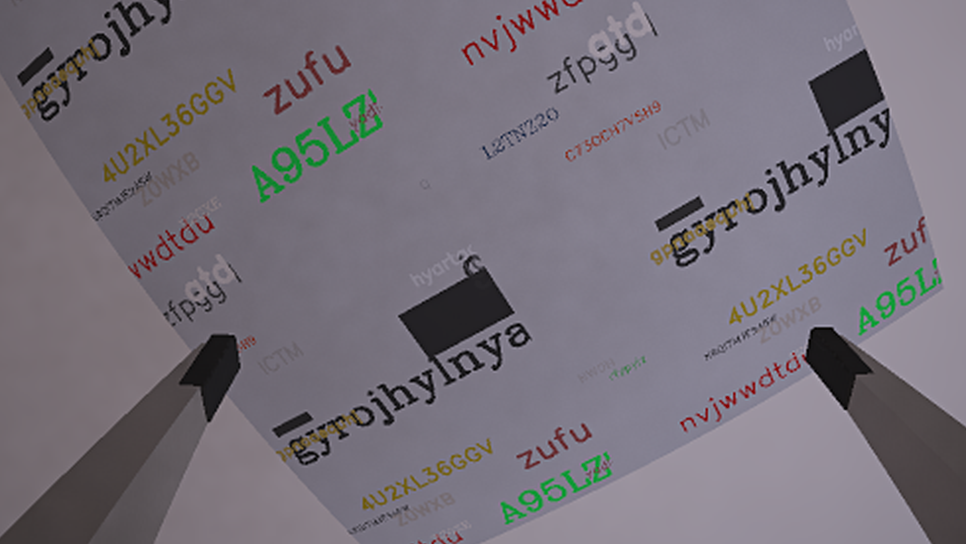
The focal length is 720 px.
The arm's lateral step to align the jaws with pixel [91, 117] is 115 mm to the left.
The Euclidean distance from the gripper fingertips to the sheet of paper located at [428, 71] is 80 mm.
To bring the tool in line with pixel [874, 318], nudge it right.
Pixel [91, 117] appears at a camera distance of 175 mm.
